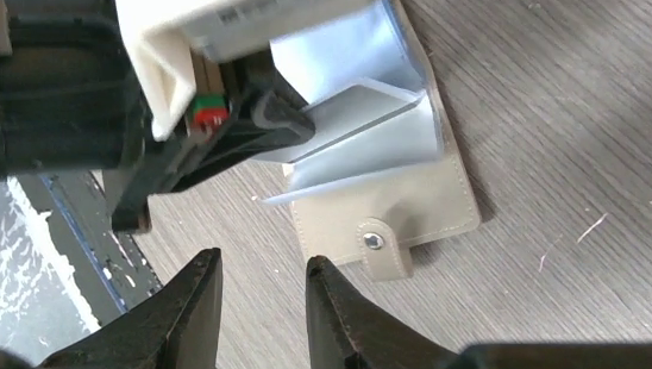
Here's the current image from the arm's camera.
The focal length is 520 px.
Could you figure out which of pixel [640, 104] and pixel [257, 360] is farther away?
I think pixel [257, 360].

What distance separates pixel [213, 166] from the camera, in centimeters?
I'd estimate 22.1 cm.

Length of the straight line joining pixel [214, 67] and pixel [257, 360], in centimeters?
Around 27.3 cm.

